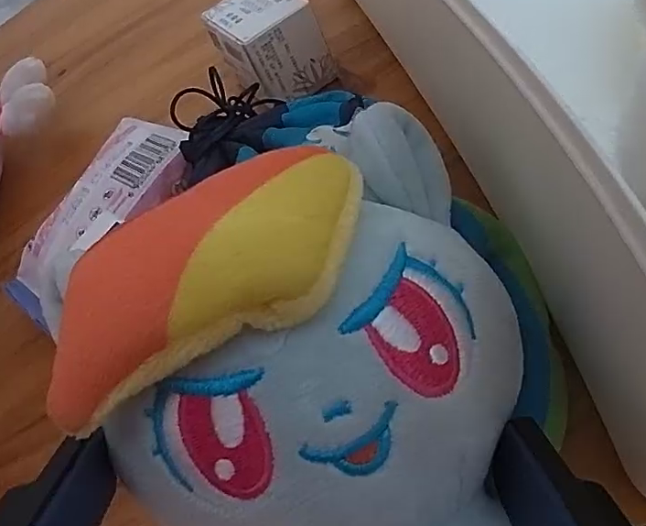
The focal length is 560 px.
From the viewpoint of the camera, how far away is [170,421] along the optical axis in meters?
0.090

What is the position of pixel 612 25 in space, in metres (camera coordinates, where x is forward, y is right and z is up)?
(0.195, 0.119, 0.097)

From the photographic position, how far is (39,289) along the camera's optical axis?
0.588 ft

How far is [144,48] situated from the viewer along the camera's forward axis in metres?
0.288

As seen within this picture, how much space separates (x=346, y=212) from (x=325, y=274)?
1.3 cm

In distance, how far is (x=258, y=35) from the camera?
0.622 feet

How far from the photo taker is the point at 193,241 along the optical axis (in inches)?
3.57

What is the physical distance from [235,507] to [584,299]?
0.074m

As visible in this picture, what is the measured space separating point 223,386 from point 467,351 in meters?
0.043

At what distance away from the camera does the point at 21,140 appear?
0.925ft

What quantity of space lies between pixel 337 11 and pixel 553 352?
190mm

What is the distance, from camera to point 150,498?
0.094m

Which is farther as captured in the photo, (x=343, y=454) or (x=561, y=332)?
(x=561, y=332)

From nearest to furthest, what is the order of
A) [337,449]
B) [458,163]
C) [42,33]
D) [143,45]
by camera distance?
1. [337,449]
2. [458,163]
3. [143,45]
4. [42,33]

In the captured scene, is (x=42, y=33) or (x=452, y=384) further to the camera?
(x=42, y=33)

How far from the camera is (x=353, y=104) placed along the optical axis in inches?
6.73

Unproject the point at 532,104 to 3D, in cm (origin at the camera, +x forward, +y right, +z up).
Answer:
(8.0, 3.2, 2.4)

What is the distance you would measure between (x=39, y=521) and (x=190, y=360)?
0.121 feet

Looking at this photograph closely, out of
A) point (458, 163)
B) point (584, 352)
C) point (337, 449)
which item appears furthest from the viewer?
point (458, 163)

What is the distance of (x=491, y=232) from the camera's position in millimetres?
148

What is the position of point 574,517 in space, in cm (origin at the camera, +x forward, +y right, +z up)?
(7.6, 4.0, -3.9)

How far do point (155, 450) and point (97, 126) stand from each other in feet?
0.697

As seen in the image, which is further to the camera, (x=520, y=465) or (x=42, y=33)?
(x=42, y=33)
